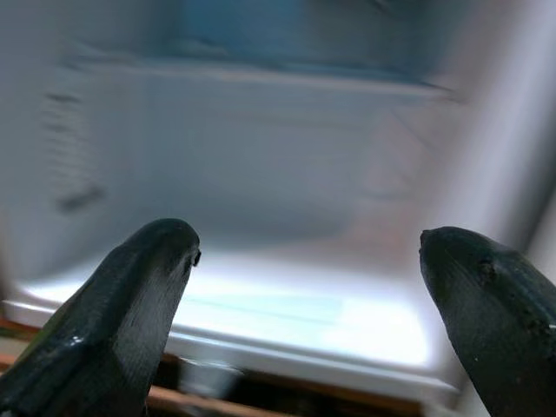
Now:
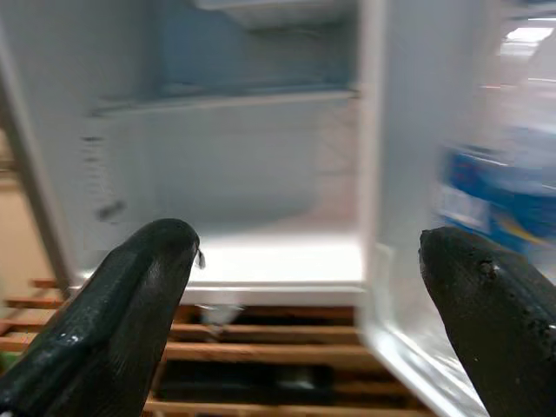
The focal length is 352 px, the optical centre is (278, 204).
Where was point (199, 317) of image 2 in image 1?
[180, 377]
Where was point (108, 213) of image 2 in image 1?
[76, 204]
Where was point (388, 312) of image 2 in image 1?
out of view
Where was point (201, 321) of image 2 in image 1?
[181, 386]
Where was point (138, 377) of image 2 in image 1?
on the gripper
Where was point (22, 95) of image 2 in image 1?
out of view
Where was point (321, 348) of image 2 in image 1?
out of view
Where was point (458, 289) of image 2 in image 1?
on the gripper
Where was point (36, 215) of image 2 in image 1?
out of view
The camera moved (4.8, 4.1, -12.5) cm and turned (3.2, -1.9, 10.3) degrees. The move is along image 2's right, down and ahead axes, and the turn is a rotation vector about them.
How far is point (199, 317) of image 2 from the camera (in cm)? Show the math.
In image 1: (180, 377)
Lens distortion: small
Without the rotation = (180, 377) rotated by (-3.2, 1.9, -10.3) degrees = (225, 415)
Disparity in y = 415 - 317 = 98 px
Pixels from centre = 415 - 204 = 211 px
Depth = (focal length * move down - pixels from centre * move ahead) / disparity = (352 * 4.1 - 211 * (-12.5)) / 98 = (1443.2 - (-2637.5)) / 98 = 4080.7 / 98 = 41.6 cm
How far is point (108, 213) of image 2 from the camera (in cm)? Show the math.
In image 1: (76, 204)
Lens distortion: small
Without the rotation = (76, 204) rotated by (-3.2, 1.9, -10.3) degrees = (95, 258)
Disparity in y = 258 - 213 = 45 px
Pixels from centre = 258 - 204 = 54 px
Depth = (focal length * move down - pixels from centre * move ahead) / disparity = (352 * 4.1 - 54 * (-12.5)) / 45 = (1443.2 - (-675)) / 45 = 2118.2 / 45 = 47.1 cm
